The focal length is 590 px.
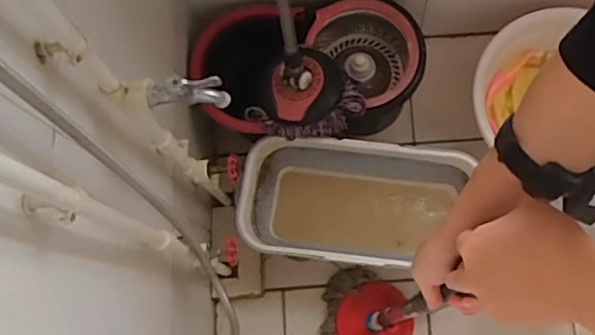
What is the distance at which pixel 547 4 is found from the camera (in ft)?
3.691

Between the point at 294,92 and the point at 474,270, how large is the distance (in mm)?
685

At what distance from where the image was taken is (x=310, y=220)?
1.212 metres

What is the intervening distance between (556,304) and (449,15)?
3.066 feet

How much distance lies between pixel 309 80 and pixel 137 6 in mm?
331

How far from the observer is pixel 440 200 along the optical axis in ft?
3.809

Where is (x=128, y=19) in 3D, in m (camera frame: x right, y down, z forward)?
(-0.291, -0.258, 1.100)

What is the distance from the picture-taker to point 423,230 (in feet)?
3.876

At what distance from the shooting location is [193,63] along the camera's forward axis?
3.904 ft

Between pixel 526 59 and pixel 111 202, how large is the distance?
2.780 ft

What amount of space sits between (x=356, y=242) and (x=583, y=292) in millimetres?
857

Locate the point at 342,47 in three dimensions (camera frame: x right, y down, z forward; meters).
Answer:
(0.092, -0.240, 1.197)

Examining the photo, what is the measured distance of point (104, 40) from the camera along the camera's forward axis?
3.629 feet

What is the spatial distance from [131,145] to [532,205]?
23.34 inches

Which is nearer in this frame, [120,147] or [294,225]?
[120,147]

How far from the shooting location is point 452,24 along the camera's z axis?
1219 mm

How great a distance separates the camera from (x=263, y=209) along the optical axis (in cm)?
117.0

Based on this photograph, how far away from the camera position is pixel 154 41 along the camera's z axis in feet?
3.753

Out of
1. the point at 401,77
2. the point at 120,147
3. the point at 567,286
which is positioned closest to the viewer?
the point at 567,286

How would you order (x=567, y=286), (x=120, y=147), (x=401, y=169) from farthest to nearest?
1. (x=401, y=169)
2. (x=120, y=147)
3. (x=567, y=286)

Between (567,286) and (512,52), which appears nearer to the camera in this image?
(567,286)

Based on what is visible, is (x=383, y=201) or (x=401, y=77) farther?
(x=383, y=201)

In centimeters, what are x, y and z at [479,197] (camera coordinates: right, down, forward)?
(14.3, 2.3, 45.4)
